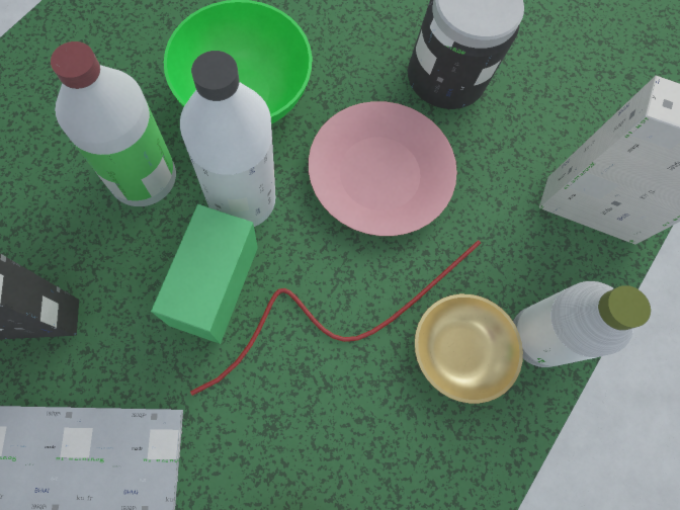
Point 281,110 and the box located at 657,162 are 12.6 in apart.
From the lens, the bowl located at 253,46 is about 22.4 in away.
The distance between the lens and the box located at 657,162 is 17.1 in.
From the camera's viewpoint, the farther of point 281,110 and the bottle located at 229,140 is point 281,110.
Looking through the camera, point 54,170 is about 20.5 in away.
